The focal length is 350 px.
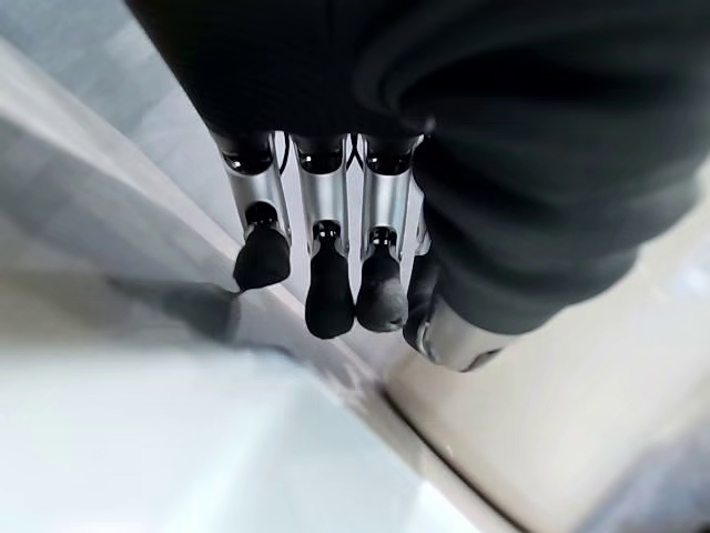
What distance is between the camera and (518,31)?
4.0cm

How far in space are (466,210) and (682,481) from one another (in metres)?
0.192

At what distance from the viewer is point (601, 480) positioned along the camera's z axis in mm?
162

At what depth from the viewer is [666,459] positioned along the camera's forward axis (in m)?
0.163

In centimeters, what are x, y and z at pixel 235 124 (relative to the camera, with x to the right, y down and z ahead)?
(-2.7, -3.4, 7.3)

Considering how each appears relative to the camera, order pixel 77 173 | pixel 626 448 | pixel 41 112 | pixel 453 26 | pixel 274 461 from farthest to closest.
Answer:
pixel 626 448
pixel 41 112
pixel 77 173
pixel 274 461
pixel 453 26

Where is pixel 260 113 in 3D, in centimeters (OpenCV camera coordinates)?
(-2.0, -3.4, 6.9)

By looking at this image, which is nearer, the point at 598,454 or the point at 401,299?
the point at 401,299

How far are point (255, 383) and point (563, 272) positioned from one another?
7.2 cm

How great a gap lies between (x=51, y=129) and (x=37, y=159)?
4.4 centimetres

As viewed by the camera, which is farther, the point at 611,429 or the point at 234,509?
the point at 611,429

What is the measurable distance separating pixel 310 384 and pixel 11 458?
0.265 feet

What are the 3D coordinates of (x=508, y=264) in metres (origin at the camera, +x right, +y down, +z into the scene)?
(0.030, -0.005, 0.070)

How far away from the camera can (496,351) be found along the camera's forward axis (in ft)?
0.347

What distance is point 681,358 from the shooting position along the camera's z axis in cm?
17.2

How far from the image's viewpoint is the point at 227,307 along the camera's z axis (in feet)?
0.371

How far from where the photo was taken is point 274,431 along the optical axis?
0.242 feet

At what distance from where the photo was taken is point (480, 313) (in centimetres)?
8.8

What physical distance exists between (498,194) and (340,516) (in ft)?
0.220

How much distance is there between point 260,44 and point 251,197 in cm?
7.0

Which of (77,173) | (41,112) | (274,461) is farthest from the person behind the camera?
(41,112)

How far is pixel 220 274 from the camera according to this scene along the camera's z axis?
133 mm
